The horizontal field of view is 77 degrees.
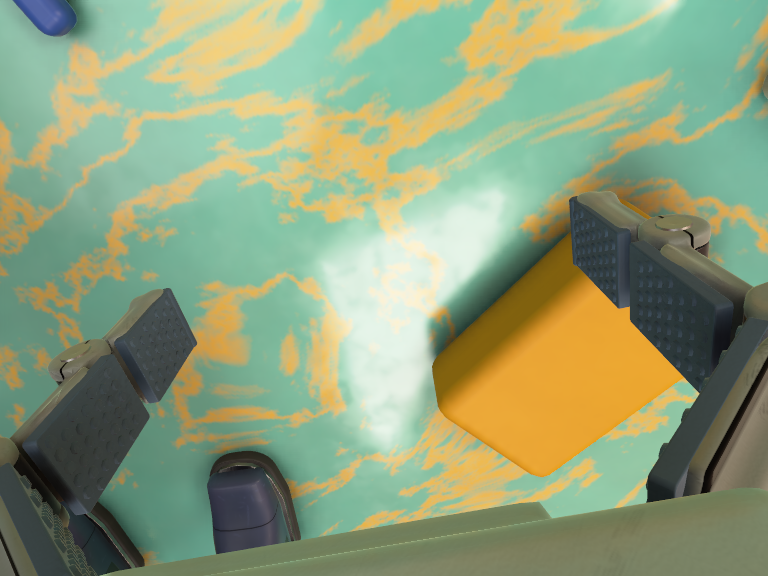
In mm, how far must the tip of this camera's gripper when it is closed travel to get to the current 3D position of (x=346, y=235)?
311

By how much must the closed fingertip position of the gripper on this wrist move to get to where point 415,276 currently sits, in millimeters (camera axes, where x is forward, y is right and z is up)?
(327, 37, 7)

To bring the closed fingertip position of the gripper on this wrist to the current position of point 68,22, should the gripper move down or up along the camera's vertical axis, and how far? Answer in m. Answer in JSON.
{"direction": "up", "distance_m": 0.199}

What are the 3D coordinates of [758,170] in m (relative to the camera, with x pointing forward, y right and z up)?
(0.451, 0.348, 0.109)

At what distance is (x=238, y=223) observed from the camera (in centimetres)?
46.9

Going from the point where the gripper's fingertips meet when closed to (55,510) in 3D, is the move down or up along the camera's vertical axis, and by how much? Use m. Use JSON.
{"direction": "down", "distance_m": 0.056}

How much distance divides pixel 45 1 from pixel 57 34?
2.3cm

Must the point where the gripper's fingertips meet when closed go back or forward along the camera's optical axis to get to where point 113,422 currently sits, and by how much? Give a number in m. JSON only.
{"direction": "back", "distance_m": 0.040}

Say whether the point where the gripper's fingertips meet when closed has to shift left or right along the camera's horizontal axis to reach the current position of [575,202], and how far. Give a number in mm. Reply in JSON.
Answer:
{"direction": "right", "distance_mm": 65}

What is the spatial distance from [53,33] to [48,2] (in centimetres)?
2.1

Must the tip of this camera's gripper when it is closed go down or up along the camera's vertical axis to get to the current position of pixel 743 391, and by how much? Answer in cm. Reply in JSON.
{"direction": "down", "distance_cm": 2.0}

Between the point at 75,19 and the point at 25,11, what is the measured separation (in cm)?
3.2

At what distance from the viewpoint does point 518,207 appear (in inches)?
18.30

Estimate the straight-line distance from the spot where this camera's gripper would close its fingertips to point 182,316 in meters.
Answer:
0.069

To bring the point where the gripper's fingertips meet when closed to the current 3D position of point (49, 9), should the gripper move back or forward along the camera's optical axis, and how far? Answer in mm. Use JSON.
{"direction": "forward", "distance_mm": 191}

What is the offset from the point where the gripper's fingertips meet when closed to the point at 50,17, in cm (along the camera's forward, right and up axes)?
(19.3, -24.5, 19.8)

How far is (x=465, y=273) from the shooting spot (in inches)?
19.54

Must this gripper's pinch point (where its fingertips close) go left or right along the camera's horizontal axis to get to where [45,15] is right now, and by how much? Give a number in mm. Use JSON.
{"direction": "left", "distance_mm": 248}

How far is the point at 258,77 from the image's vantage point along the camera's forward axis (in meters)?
0.410

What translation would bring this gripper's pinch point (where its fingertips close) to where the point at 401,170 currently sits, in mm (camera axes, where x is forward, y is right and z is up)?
(277, 21, 103)
